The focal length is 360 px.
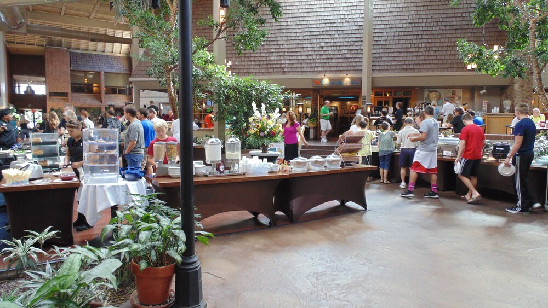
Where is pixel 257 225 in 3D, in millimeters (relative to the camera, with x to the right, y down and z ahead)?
(-217, 926, 4730)

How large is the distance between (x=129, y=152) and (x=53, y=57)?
18.1 meters

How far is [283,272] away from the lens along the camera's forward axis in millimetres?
3281

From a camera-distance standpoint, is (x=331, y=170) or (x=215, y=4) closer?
(x=331, y=170)

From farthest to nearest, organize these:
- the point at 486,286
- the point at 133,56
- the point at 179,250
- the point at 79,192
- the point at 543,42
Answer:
the point at 133,56 > the point at 543,42 > the point at 79,192 > the point at 486,286 > the point at 179,250

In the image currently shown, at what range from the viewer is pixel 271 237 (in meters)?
4.27

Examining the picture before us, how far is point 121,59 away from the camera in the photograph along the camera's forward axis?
2202 centimetres

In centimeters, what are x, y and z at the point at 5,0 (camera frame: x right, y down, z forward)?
(-770, -440, 1045)

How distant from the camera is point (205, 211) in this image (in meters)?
4.12

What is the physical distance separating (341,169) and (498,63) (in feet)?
21.3

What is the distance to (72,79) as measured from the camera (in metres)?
20.8

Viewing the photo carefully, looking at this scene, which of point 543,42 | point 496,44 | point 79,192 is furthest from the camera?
point 496,44

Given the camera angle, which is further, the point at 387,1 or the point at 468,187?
the point at 387,1

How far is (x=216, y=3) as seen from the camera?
11.4 meters

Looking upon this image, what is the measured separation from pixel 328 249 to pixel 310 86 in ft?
38.2

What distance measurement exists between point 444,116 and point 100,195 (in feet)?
37.4

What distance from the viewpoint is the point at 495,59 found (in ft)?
29.9

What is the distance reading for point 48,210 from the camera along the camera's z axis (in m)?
3.75

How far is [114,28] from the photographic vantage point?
1941 cm

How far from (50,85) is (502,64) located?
20.8m

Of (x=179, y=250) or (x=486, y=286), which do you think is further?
(x=486, y=286)

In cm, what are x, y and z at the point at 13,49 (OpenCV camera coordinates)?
(-1426, -574, 1997)

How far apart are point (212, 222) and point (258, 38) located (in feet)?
20.0
